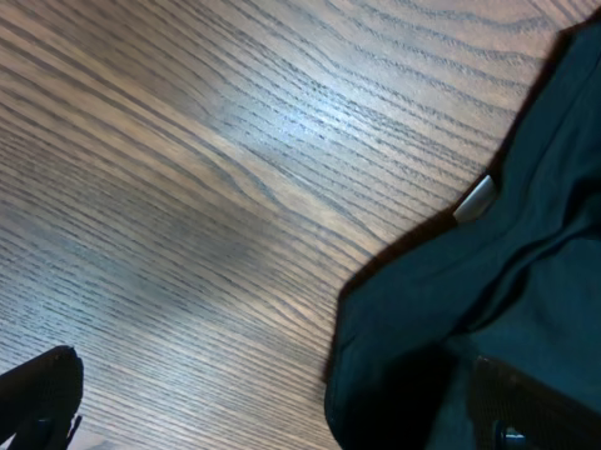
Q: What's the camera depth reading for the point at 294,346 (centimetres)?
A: around 21cm
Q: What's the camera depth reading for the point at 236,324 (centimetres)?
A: around 20cm
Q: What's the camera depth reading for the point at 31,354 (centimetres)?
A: around 18cm
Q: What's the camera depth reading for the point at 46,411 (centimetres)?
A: around 8cm
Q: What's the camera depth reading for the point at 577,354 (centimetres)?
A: around 25cm
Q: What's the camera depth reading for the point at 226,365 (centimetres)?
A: around 20cm
